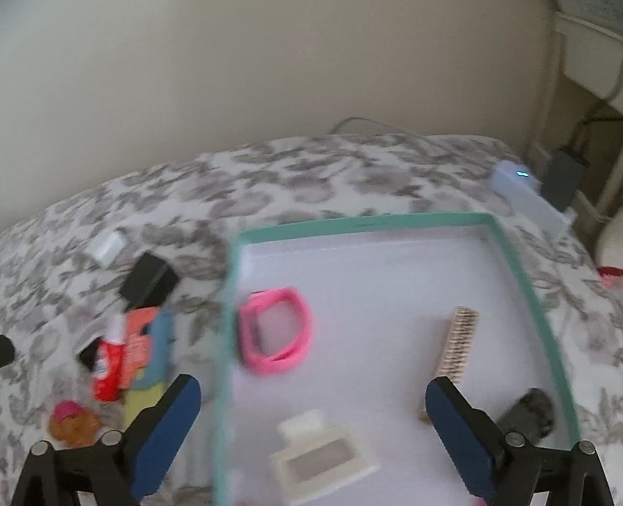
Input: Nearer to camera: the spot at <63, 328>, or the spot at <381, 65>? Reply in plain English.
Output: That would be the spot at <63, 328>.
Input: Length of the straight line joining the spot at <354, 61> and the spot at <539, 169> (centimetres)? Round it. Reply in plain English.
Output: Roughly 36 cm.
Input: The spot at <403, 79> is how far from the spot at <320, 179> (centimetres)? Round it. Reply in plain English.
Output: About 23 cm apart.
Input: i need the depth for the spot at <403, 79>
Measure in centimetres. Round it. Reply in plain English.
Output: Approximately 37 cm.
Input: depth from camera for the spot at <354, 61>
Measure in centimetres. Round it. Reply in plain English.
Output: Close to 36 cm.
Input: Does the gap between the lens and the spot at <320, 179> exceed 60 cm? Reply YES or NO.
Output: NO
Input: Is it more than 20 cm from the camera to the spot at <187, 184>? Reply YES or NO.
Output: YES
